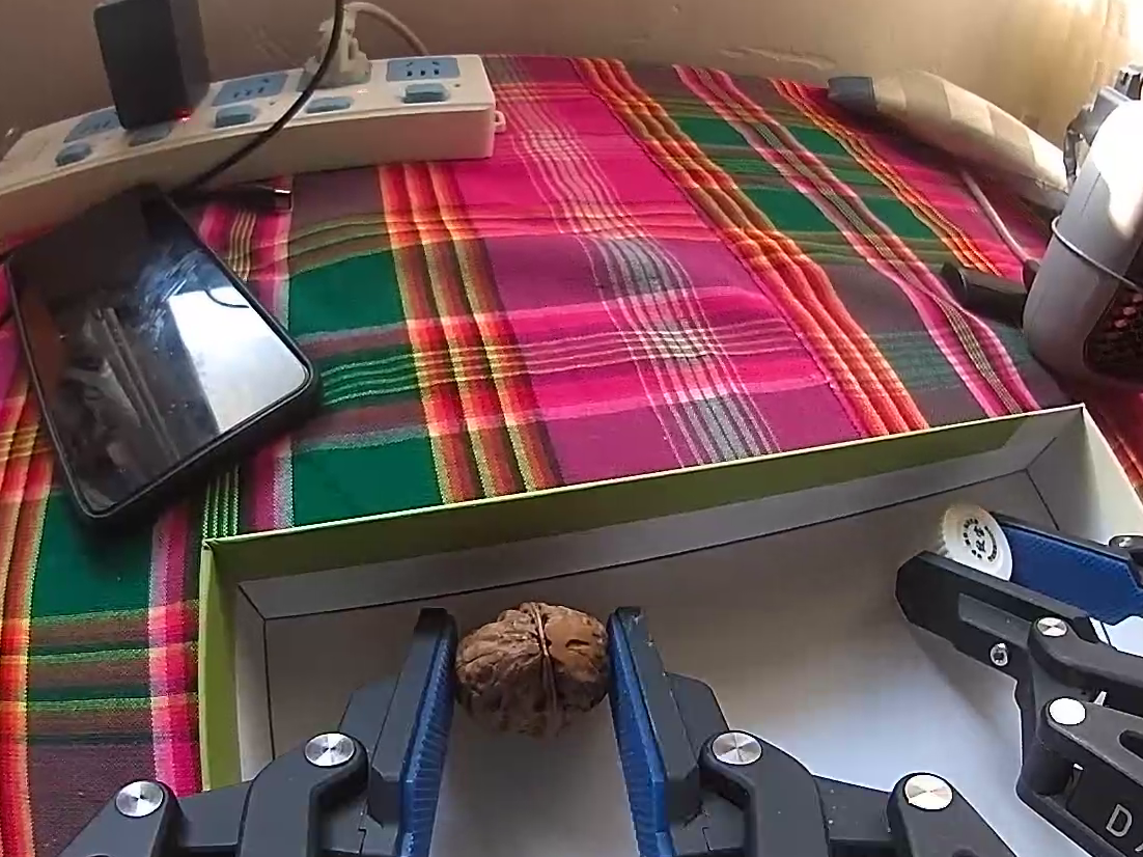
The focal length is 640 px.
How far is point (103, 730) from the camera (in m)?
0.11
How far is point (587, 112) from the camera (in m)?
0.29
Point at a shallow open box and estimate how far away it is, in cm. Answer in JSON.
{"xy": [635, 486], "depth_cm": 11.6}
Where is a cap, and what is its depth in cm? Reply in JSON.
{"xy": [972, 533], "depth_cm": 13.3}
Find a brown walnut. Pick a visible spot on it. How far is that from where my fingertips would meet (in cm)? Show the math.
Where the fingertips would meet: at (529, 631), depth ≈ 13.1 cm
Brown walnut: at (531, 670), depth ≈ 9.8 cm
Forward = object depth − fingertip depth = 9.8 − 13.1 = -3.3 cm
Right of the fingertips ≈ 0.0 cm
Down from the fingertips ≈ -0.2 cm
Distance = √(forward² + right² + down²) = √((-3.3)² + 0.0² + (-0.2)²) = 3.3 cm
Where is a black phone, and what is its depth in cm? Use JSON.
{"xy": [157, 361], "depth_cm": 15.9}
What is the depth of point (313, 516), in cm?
14.5
